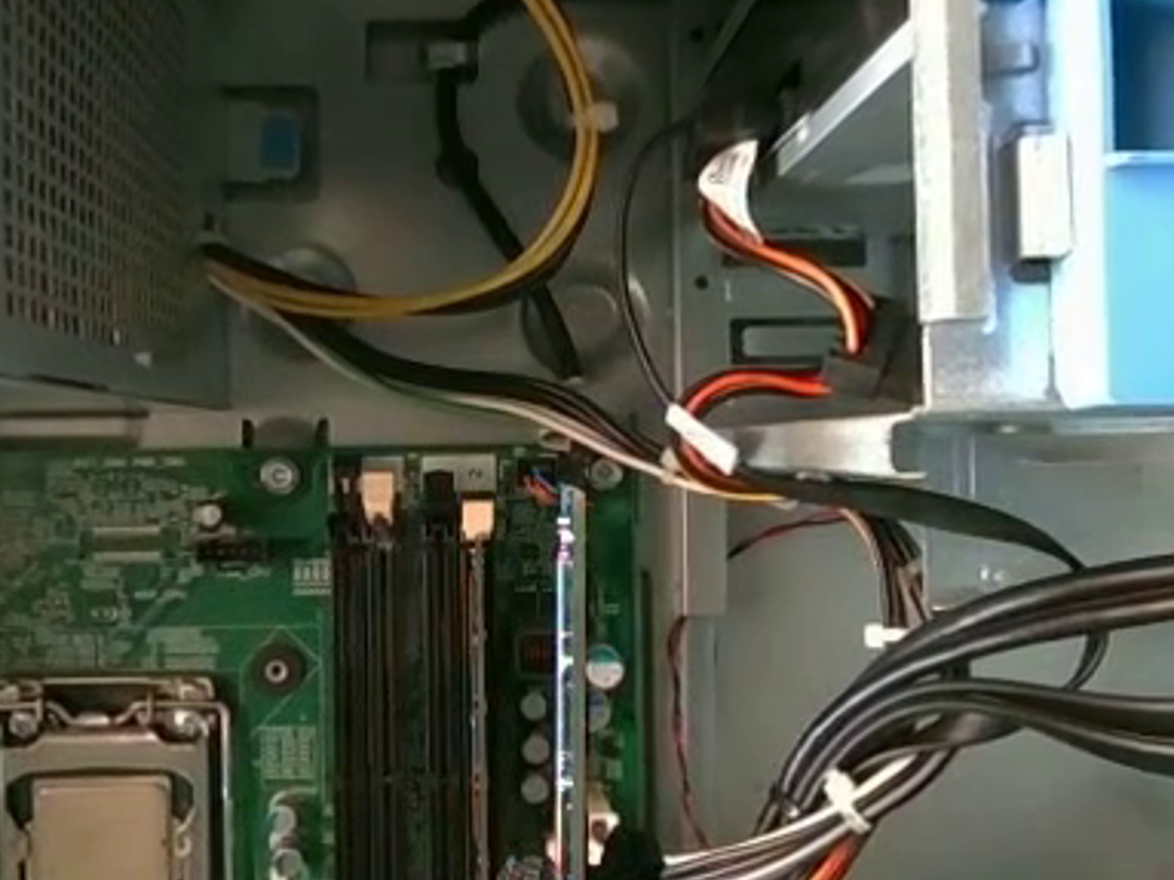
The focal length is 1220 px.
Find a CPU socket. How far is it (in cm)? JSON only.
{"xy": [111, 765], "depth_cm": 26.3}
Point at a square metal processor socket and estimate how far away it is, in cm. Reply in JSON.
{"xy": [105, 832], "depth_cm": 26.2}
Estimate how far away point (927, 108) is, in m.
0.127
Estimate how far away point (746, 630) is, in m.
0.287
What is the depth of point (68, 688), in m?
0.268
